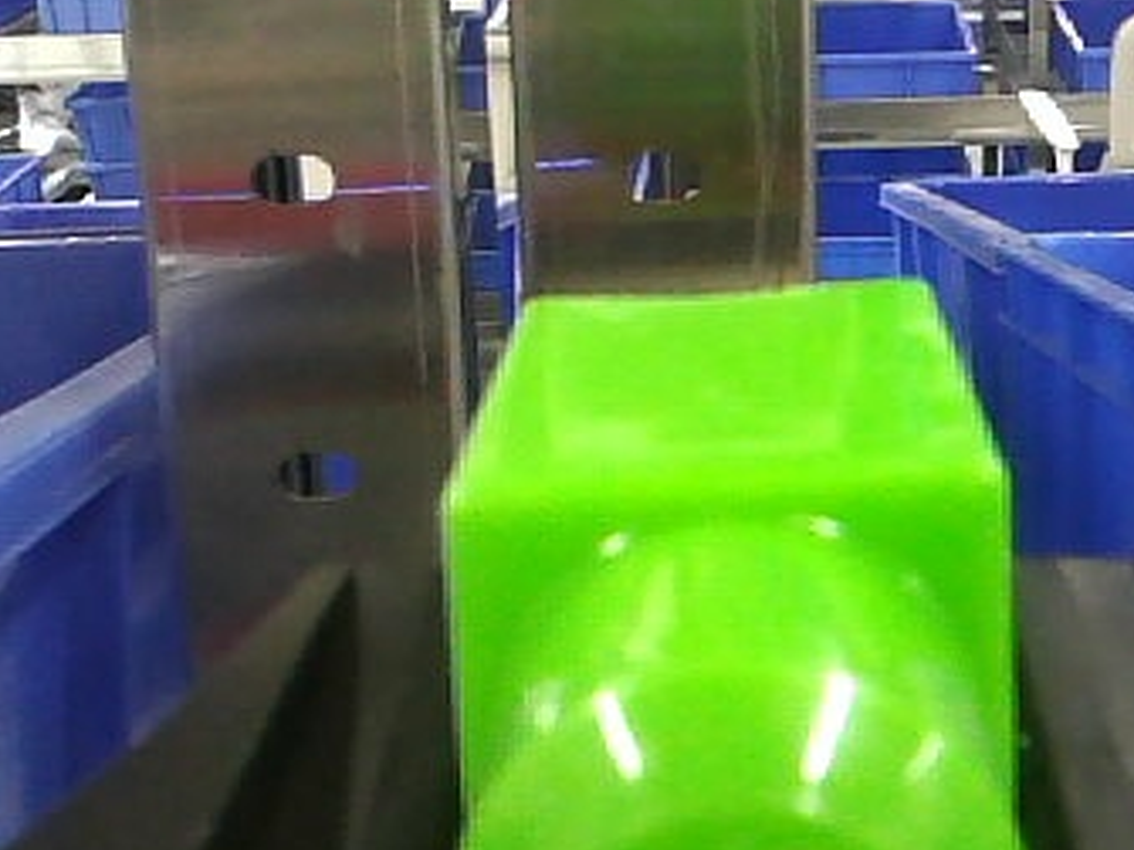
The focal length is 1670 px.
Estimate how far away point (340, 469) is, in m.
0.270
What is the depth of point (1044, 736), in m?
0.093
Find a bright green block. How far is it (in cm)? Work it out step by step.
Position in the image: (729, 509)
Opposite edges: (461, 689), (1012, 680)
Size in pixels = √((1012 - 461)² + (689 - 680)²) = 551 px
Real size ≈ 3.0 cm
Depth = focal length · real size / size in pixels = 1670 · 3.0 / 551 = 9.1 cm
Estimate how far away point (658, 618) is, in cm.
8.7
